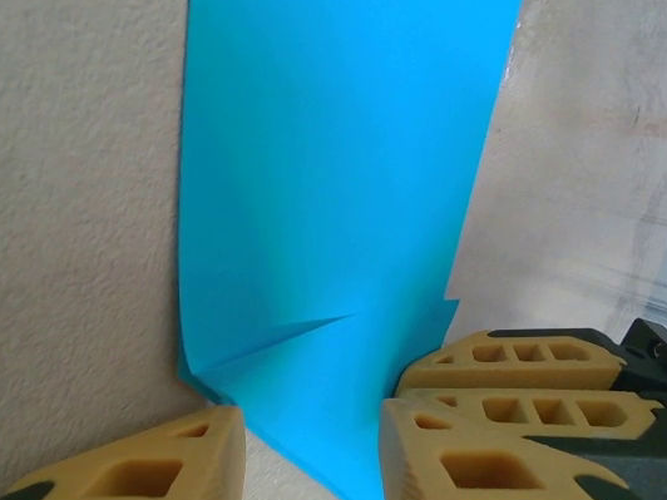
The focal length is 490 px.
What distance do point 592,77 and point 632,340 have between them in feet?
0.355

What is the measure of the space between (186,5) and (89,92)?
19mm

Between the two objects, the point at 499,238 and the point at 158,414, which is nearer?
the point at 158,414

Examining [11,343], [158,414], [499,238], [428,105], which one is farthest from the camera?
[499,238]

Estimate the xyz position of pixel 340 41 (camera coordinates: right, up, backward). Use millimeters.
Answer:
(1, 39, -92)

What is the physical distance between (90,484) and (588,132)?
0.774 ft

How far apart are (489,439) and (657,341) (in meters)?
0.124

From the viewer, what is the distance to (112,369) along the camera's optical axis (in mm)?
76

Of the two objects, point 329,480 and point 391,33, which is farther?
point 329,480

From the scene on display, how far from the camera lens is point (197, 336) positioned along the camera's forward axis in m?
0.086

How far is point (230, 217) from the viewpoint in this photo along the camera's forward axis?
0.277ft

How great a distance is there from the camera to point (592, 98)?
8.50 inches

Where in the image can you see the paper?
(334, 173)

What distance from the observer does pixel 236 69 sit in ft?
0.252

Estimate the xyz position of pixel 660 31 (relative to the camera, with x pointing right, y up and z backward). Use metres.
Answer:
(0.174, 0.116, -0.268)

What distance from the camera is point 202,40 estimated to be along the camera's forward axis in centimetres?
7.1

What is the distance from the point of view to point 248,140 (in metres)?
0.083

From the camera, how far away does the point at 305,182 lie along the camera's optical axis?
0.315 feet
